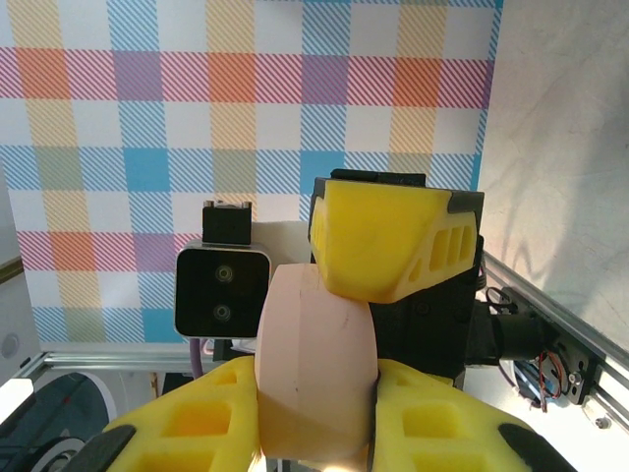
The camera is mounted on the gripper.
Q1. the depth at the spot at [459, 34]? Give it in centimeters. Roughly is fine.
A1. around 71 centimeters

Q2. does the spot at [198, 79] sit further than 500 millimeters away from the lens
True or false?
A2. true

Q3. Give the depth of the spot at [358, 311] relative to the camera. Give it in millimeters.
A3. around 87 millimeters

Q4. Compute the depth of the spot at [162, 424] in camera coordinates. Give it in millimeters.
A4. around 69 millimeters

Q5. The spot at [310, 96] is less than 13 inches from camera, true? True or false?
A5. false

